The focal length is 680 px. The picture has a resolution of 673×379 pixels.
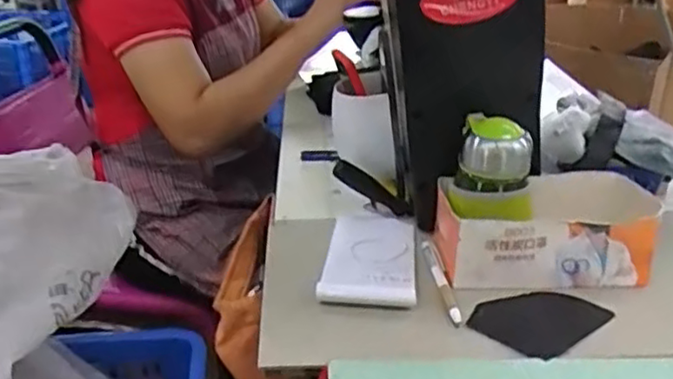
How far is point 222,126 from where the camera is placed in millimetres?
981

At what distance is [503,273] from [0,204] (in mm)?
525

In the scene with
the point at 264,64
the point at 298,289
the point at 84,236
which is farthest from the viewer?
the point at 264,64

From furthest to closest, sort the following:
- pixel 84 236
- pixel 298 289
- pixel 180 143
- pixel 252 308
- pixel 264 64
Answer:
1. pixel 180 143
2. pixel 264 64
3. pixel 84 236
4. pixel 252 308
5. pixel 298 289

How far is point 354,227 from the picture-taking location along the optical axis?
0.72 meters

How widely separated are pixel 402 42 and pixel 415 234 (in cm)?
20.0

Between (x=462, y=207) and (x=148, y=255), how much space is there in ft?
1.91

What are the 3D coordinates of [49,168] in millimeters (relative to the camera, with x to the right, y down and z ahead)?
(-330, -24, 782)

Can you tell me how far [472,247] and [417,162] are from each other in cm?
13.2

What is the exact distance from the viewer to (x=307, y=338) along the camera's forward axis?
55.7 cm

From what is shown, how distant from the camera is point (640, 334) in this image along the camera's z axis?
581 mm

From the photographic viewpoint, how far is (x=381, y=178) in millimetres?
809

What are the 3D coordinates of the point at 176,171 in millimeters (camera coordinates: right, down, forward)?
(-267, -30, 1134)

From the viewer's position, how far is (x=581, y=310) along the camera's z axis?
1.942ft

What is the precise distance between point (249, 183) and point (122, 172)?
0.21 m

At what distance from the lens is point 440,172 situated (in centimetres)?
69.7

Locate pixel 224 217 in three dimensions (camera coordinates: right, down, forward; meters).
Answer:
(-0.178, 0.045, 1.085)

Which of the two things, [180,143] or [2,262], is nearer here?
[2,262]

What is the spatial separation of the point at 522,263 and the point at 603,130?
216mm

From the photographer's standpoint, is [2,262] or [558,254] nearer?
[558,254]

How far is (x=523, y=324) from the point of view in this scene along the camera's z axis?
0.58m

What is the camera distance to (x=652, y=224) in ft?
2.00
